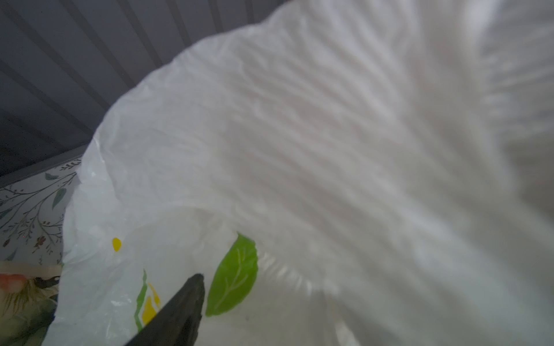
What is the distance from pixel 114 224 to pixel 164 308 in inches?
3.94

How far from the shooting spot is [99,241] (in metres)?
0.14

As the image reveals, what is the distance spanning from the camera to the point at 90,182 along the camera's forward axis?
137 millimetres

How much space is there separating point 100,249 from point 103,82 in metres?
0.30

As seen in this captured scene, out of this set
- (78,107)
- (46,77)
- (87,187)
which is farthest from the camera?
(78,107)

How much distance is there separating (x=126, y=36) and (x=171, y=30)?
6.2 centimetres

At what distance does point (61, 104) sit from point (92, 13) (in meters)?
0.15

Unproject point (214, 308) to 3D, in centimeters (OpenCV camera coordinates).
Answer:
(-4.3, 8.7, 13.3)

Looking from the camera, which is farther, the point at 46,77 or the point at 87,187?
the point at 46,77

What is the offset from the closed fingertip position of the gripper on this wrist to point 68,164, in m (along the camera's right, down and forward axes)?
(-0.350, -0.064, 0.231)

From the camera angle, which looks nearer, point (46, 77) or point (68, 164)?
point (46, 77)

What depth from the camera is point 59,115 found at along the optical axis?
31.6cm

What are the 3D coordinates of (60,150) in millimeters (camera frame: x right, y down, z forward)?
(-403, -39, 359)

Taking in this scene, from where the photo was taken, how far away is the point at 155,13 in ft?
0.90

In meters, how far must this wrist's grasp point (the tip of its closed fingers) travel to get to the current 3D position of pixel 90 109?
0.42

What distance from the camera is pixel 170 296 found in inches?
4.06

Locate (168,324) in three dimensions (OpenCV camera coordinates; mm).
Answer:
(-37, 48, 66)

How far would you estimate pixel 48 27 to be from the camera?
0.788ft

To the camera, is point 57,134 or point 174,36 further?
point 57,134

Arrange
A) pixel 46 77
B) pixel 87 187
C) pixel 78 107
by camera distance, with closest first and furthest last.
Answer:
1. pixel 87 187
2. pixel 46 77
3. pixel 78 107

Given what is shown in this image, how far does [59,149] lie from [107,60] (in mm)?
199

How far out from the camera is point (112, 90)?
322 millimetres

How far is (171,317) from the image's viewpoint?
0.07m

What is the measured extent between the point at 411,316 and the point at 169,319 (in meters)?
0.11

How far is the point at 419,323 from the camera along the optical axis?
0.09 metres
